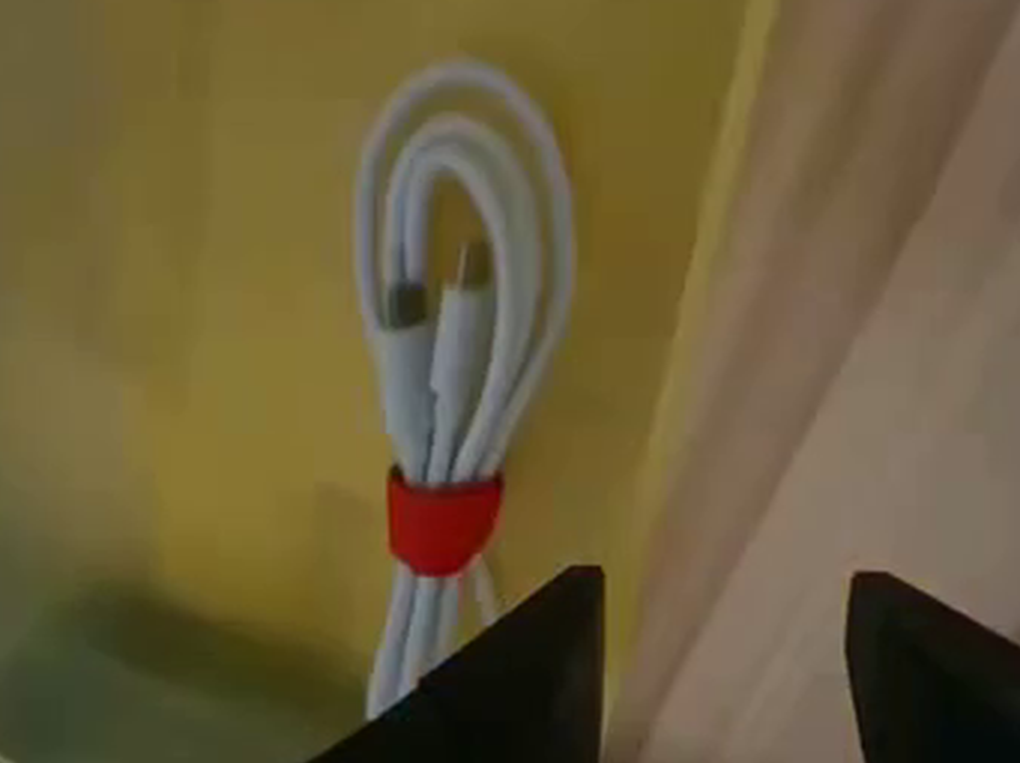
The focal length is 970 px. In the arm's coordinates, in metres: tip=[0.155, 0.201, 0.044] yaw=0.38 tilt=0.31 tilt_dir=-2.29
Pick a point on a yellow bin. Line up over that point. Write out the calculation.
Yellow bin: at (40, 426)
Where the gripper would land: (819, 406)
Gap right in the image ≈ -0.161 m
Gap up in the image ≈ -0.021 m
Image right, in the arm's axes = (cos(yaw), sin(yaw)) = (cos(0.38), sin(0.38)) = (0.929, 0.371)
Image up, in the arm's axes = (-sin(yaw), cos(yaw)) = (-0.371, 0.929)
Move = gap right * image right + gap up * image up = -0.161 * (0.929, 0.371) + (-0.021) * (-0.371, 0.929) = (-0.142, -0.079) m
Goal = tip + move = (0.155, 0.201) + (-0.142, -0.079) = (0.013, 0.122) m
Length of the move = sqrt((-0.142)^2 + (-0.079)^2) = 0.162 m
Lined up before moving (within 0.02 m)? 0.162 >= 0.02, so no
